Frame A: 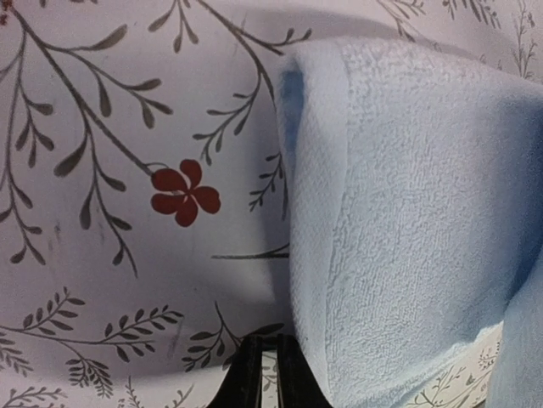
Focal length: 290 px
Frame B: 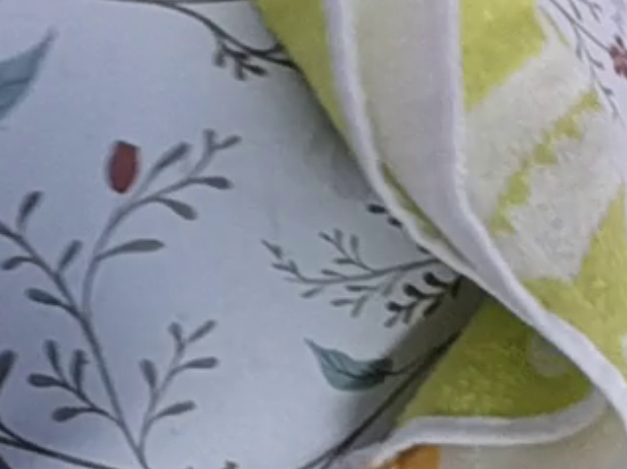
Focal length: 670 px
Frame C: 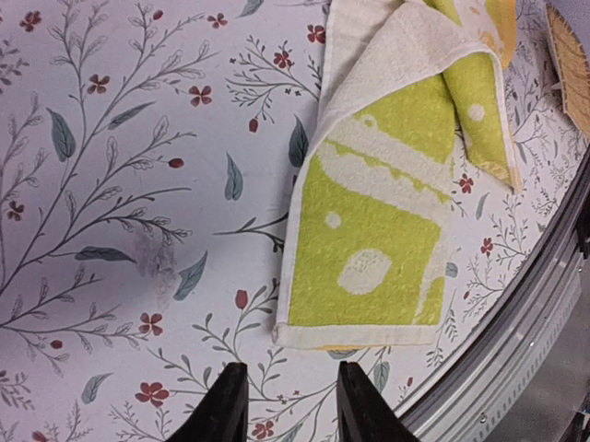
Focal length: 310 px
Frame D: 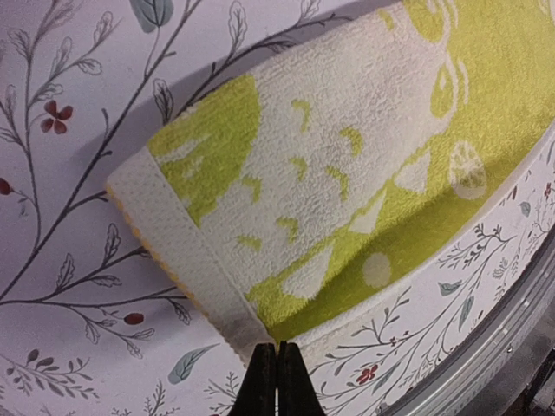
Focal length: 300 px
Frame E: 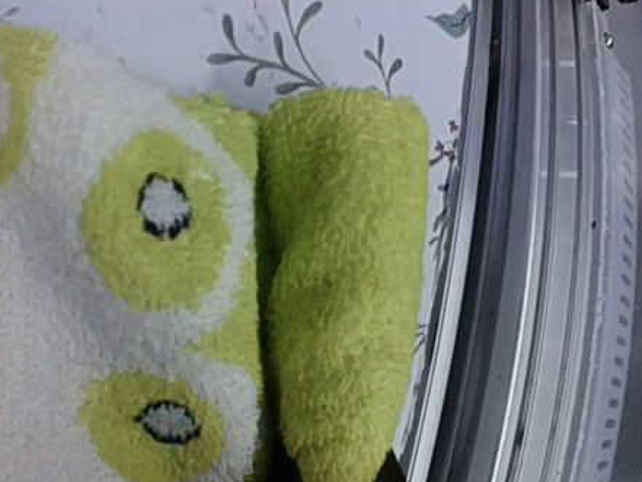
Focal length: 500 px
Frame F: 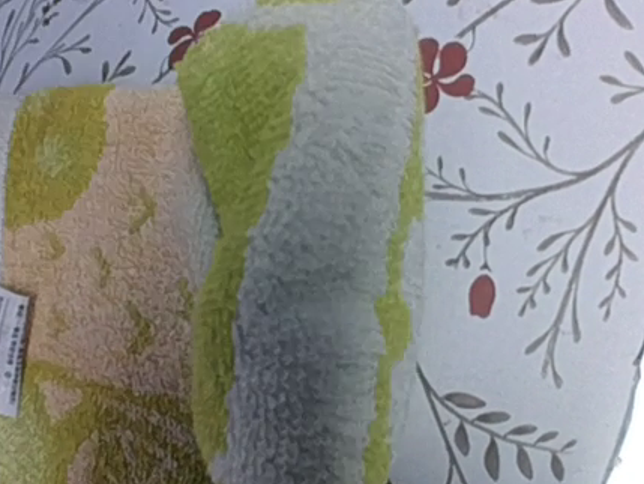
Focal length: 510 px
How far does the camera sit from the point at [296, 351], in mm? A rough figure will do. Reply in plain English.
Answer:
Somewhere near 67 mm.
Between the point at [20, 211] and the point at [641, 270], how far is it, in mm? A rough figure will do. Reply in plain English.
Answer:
Straight line: 141 mm.
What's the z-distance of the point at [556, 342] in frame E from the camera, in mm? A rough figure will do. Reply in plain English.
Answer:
Depth: 178 mm.
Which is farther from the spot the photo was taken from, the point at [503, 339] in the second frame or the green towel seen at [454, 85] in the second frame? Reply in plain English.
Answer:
Looks like the point at [503, 339] in the second frame.
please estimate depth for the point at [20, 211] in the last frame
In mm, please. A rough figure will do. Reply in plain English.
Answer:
Around 111 mm.
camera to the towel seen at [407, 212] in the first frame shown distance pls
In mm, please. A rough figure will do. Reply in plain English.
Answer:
Estimated at 95 mm.
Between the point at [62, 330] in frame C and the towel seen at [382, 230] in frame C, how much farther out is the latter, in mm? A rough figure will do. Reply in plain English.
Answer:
That's about 60 mm.
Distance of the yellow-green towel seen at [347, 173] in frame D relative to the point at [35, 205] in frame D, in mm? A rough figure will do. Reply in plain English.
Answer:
Close to 115 mm.
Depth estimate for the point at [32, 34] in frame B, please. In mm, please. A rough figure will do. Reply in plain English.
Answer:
About 129 mm from the camera.
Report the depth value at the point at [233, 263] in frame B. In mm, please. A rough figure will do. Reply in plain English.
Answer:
That's 155 mm.
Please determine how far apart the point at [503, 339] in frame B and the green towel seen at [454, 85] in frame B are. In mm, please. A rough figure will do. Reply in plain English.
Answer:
Around 77 mm, point to point.
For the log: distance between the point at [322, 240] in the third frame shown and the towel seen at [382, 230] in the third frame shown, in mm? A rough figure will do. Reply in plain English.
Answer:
I'd say 44 mm.
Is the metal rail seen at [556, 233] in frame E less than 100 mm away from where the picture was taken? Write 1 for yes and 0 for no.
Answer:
0
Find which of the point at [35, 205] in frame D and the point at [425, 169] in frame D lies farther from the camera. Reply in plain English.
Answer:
The point at [425, 169] in frame D is the more distant one.
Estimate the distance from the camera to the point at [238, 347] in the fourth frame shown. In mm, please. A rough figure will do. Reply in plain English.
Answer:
Around 111 mm.
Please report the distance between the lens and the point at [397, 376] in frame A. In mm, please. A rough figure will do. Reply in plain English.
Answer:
That's 122 mm.
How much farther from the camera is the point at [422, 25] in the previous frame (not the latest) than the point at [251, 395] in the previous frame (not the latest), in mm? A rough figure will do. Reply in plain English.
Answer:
64 mm behind.
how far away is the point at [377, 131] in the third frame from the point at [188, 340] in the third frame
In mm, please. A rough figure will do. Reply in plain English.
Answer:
Looks like 177 mm.
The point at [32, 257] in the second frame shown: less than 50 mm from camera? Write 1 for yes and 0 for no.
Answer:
0
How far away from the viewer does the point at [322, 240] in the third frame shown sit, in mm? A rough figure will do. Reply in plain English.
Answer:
Roughly 181 mm from the viewpoint.
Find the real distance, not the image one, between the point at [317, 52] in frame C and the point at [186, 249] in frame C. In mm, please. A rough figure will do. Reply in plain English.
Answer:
About 151 mm, straight-line.
